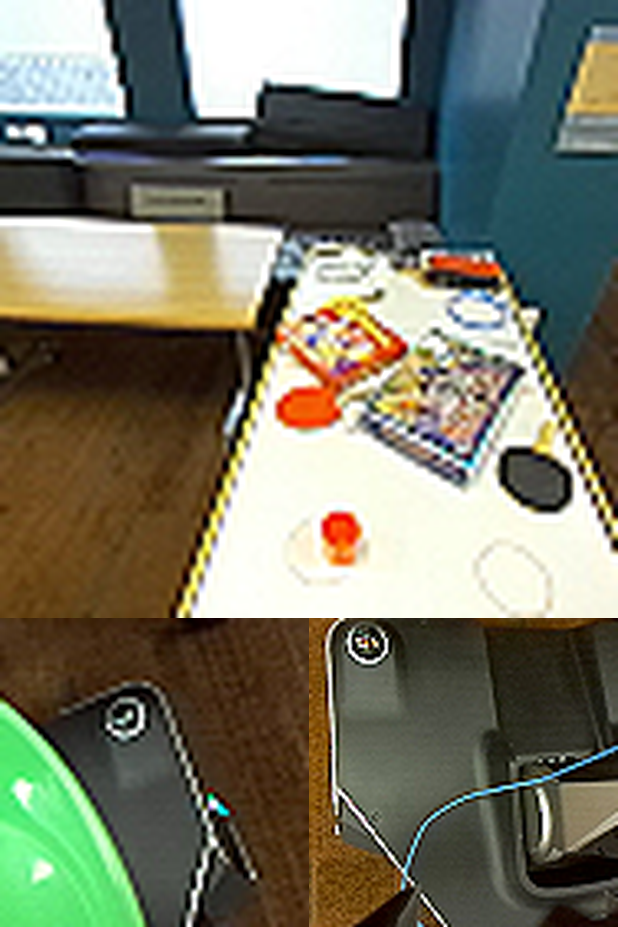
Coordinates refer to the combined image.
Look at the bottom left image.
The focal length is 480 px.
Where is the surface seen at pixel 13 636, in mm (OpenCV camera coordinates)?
(-313, -305, 1059)

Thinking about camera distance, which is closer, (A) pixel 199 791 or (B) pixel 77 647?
(A) pixel 199 791

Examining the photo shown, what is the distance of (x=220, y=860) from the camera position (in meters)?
0.60

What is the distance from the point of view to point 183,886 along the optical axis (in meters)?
0.60

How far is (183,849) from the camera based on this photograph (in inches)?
23.93

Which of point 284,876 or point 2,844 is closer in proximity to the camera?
point 2,844

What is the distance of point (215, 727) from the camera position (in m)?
0.92

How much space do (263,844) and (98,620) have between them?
543 mm

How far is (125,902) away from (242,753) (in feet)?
2.61

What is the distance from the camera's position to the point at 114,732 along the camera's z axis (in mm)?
668

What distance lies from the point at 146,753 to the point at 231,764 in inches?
11.64

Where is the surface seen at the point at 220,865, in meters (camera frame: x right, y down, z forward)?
(0.078, 0.113, 0.598)

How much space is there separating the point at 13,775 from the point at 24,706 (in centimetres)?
91.0

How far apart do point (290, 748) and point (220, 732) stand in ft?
0.39

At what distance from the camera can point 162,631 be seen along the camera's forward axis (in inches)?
37.94

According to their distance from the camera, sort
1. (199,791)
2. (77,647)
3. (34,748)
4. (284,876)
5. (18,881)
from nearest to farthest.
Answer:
(34,748) → (18,881) → (199,791) → (284,876) → (77,647)

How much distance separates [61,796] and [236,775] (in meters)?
0.78

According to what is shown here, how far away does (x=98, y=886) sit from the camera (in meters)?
0.15

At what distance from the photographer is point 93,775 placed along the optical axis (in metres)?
0.67

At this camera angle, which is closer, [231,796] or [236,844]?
[236,844]

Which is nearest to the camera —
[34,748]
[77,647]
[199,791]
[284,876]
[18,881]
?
[34,748]

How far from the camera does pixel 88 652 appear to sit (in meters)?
1.00

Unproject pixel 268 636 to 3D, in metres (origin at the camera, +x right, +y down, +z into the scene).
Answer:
(0.191, -0.234, 0.913)
